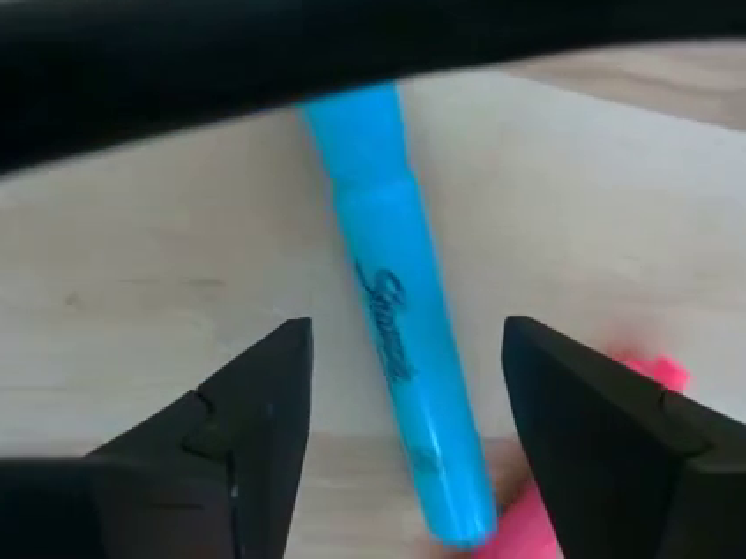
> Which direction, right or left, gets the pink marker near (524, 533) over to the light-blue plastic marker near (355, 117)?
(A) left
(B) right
(A)
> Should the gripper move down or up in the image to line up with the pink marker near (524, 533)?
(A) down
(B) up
(A)
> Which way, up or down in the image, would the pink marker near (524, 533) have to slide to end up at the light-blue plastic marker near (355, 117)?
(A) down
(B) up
(B)
